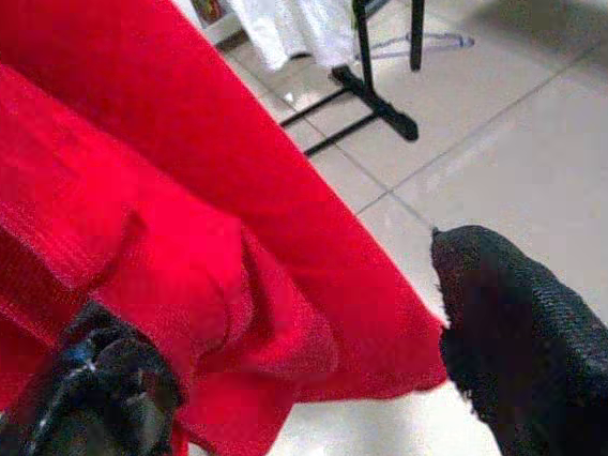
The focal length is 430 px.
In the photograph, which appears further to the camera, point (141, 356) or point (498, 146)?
point (498, 146)

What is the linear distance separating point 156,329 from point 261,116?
7.5 centimetres

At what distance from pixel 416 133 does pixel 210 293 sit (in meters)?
1.008

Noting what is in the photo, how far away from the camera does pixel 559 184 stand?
2.905ft

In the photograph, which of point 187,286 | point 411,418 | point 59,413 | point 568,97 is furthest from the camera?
point 568,97

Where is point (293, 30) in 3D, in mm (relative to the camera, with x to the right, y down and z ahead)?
(-22, -423, 907)

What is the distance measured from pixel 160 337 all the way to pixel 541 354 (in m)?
0.059

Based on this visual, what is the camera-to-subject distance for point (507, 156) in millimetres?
943

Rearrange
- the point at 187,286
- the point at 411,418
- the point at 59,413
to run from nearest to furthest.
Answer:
1. the point at 59,413
2. the point at 187,286
3. the point at 411,418

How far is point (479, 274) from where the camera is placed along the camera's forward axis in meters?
0.082

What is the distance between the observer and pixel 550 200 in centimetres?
87.3

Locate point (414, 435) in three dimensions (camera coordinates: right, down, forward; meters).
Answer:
(0.183, 0.342, 0.728)

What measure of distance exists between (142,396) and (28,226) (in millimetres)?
30

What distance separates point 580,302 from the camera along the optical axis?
0.068 m

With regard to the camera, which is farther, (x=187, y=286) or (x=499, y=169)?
(x=499, y=169)

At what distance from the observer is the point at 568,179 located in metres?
0.886

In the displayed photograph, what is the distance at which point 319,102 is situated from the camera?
1.151 metres

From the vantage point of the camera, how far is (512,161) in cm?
93.5

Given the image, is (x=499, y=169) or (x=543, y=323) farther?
(x=499, y=169)

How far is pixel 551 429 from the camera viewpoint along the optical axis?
0.209 feet

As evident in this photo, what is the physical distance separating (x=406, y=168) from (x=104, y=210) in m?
0.957

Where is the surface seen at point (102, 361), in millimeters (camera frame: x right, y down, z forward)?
(-29, 19, 61)

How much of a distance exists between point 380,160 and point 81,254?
0.981 meters
